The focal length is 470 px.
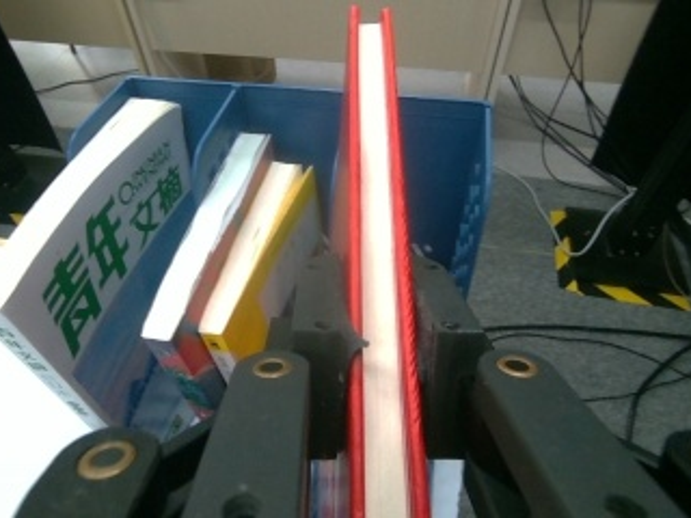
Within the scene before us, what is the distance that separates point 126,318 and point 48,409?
21.9 cm

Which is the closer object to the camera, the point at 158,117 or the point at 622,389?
the point at 158,117

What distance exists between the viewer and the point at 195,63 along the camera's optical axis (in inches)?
67.81

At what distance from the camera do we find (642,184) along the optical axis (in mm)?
1263

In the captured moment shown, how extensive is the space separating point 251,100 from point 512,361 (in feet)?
0.953

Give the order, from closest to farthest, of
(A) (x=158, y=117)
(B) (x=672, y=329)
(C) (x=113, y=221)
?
(C) (x=113, y=221), (A) (x=158, y=117), (B) (x=672, y=329)

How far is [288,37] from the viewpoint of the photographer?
4.628 feet

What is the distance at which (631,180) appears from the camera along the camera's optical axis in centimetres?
136.6

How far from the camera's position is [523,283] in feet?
4.324

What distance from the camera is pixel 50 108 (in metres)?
1.942

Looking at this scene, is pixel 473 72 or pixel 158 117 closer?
pixel 158 117

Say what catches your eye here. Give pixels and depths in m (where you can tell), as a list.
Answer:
- rack [456, 152]: 0.324 m
- red book [376, 216]

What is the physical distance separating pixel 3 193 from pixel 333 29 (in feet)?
4.083

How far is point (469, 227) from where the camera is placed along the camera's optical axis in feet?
0.990

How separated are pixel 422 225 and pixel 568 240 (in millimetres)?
1184

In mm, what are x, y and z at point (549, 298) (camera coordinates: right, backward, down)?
(549, -1288, 108)

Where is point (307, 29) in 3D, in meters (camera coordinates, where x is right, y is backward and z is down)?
(-0.113, -1.381, -0.681)

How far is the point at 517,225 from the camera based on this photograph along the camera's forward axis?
1.451 metres
